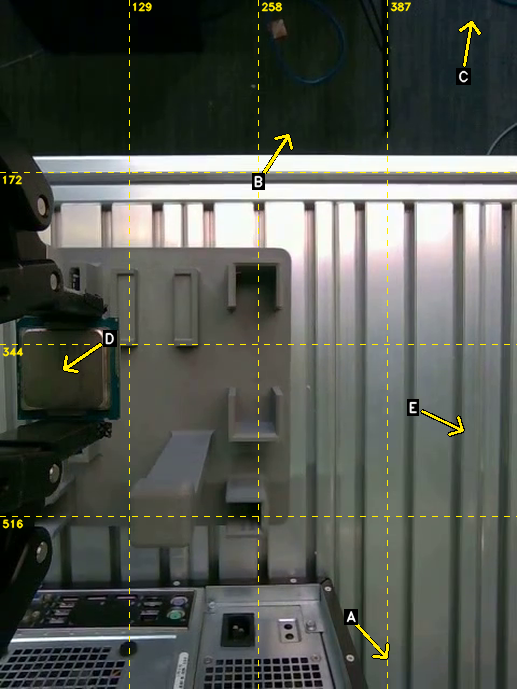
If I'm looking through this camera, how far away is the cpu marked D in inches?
Approx. 5.9 in
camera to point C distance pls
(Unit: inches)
Approx. 46.9 in
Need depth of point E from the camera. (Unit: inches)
Approx. 13.5 in
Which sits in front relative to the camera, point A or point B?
Point A
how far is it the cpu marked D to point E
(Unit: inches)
Approx. 12.3 in
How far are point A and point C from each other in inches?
Approx. 60.1 in
